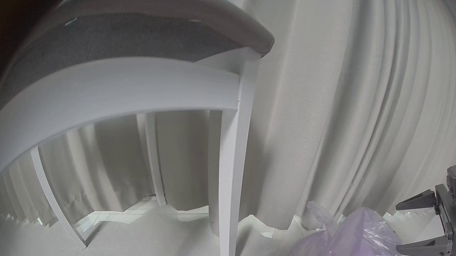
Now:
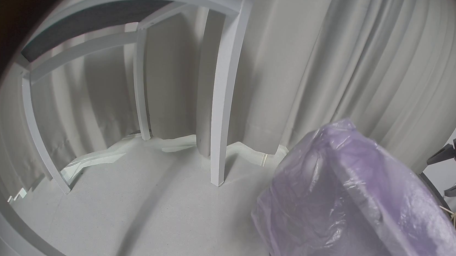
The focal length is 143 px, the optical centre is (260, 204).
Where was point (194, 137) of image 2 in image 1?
[207, 209]
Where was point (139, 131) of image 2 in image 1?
[154, 195]
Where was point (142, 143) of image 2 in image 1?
[157, 208]
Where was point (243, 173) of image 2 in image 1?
[255, 254]
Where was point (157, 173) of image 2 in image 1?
[169, 249]
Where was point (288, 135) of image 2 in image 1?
[302, 207]
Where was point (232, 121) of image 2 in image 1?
[244, 199]
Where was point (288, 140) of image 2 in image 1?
[302, 210]
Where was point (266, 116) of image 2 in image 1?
[279, 195]
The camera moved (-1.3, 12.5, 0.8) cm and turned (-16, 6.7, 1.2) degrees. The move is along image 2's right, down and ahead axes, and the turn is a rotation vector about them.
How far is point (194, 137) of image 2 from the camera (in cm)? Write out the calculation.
Match in image 1: (207, 209)
Lens distortion: too large to triangulate
Estimated depth ≈ 46.8 cm
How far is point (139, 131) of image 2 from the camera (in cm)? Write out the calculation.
Match in image 1: (154, 195)
Lens distortion: too large to triangulate
Estimated depth ≈ 40.7 cm
